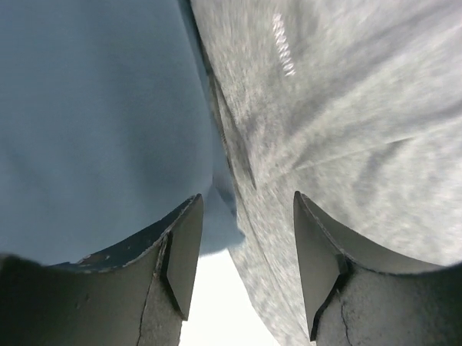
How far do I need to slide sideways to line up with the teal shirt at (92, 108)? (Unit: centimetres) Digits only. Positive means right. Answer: -7.3
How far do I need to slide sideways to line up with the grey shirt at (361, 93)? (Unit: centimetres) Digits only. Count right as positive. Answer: 7.9
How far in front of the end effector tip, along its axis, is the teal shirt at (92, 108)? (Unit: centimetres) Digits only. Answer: 3.0
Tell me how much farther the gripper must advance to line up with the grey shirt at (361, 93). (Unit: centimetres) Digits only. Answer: 8.9
